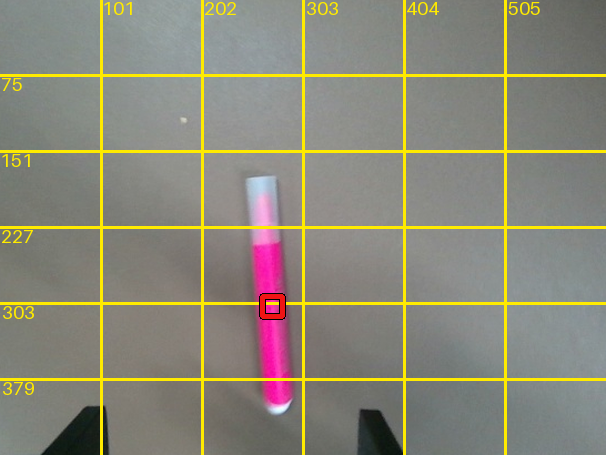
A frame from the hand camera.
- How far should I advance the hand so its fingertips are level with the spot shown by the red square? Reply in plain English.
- Counting only the direction the gripper points, the spot shown by the red square is ahead of the jaw tips by 7.2 centimetres.
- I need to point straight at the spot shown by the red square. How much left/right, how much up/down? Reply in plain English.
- The horizontal and vertical correction to target the spot shown by the red square is 1.5 centimetres to the right and 2.8 centimetres up.
